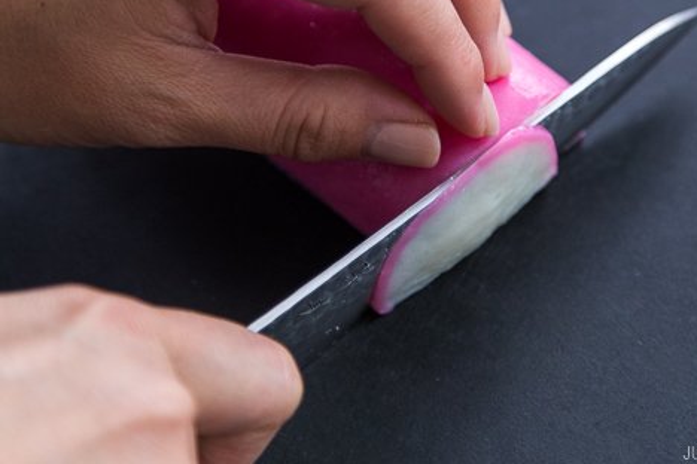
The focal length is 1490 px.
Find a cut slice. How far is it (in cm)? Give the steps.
Position in the image: (466, 213)
Edges: (371, 304), (550, 136)
Apparent size = sqrt((550 - 371)^2 + (304 - 136)^2) = 245 px
True size: about 5.6 cm
Depth = focal length * true size / apparent size = 1490 * 5.6 / 245 = 34.1 cm
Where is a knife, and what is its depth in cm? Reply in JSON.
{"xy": [370, 256], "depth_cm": 31.8}
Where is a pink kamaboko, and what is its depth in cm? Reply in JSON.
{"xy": [392, 182], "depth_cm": 33.3}
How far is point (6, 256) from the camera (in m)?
0.359
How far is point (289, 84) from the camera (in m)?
0.317
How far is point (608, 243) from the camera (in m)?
0.362
